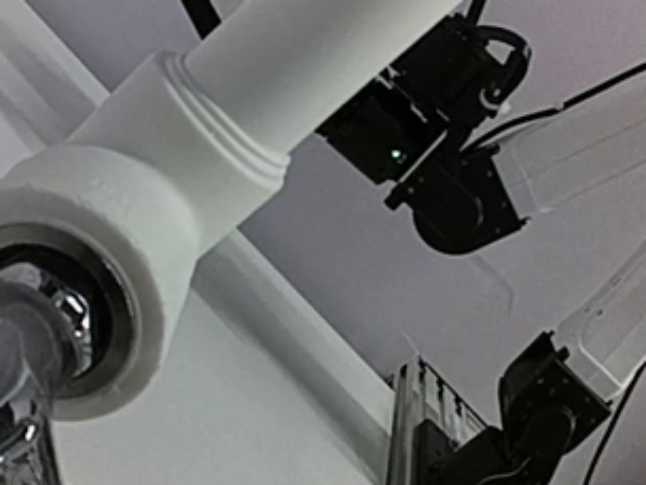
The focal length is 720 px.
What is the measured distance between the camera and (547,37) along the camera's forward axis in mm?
610

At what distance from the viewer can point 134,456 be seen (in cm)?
32.9

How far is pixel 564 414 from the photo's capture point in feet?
1.564

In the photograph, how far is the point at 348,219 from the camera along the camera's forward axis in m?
0.672

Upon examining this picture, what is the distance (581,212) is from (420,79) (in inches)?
11.96

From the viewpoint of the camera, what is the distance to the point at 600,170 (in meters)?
0.449

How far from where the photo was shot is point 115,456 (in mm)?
317

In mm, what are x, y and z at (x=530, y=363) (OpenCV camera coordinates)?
(147, 86, 493)

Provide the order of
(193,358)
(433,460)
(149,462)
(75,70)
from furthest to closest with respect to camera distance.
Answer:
(75,70) → (433,460) → (193,358) → (149,462)

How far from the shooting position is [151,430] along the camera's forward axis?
0.353 m

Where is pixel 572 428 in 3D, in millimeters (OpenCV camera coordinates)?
(177, 132, 479)

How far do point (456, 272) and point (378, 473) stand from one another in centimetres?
22.7

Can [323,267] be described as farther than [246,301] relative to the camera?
Yes

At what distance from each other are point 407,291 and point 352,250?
0.219 feet

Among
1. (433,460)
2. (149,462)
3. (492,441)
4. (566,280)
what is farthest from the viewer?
(566,280)

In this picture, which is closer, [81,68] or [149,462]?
[149,462]

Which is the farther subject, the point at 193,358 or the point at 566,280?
the point at 566,280

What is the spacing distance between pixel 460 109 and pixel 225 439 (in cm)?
24.1

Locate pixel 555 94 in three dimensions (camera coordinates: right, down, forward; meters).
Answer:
(0.213, -0.133, 0.624)

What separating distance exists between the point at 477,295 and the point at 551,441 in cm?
22.4

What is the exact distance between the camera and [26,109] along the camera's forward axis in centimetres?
47.6

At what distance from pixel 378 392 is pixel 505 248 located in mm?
180

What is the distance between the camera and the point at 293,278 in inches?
27.19
